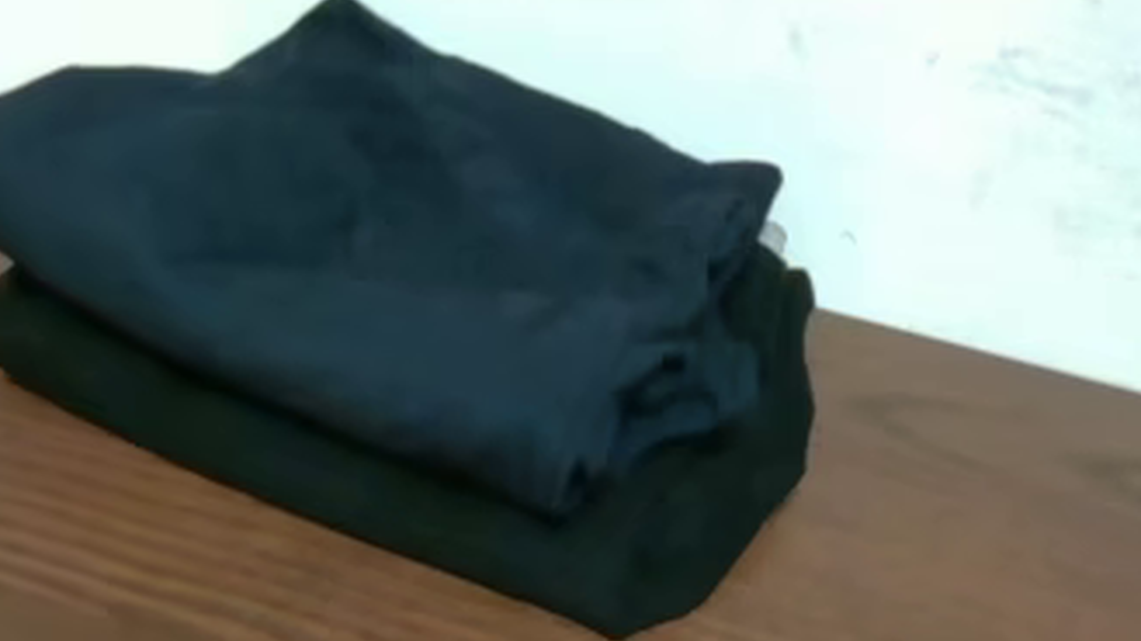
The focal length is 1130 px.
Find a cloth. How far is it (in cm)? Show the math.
Pixel: (358, 223)
Edge pixels: (22, 86), (753, 378)
Apparent size = sqrt((753 - 22)^2 + (378 - 86)^2) = 787 px
Physical size: about 27.6 cm
Distance from the camera = focal length * physical size / apparent size = 1130 * 27.6 / 787 = 39.6 cm
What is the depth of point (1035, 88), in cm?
55.0
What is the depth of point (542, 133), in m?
0.533
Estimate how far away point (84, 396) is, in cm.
38.9
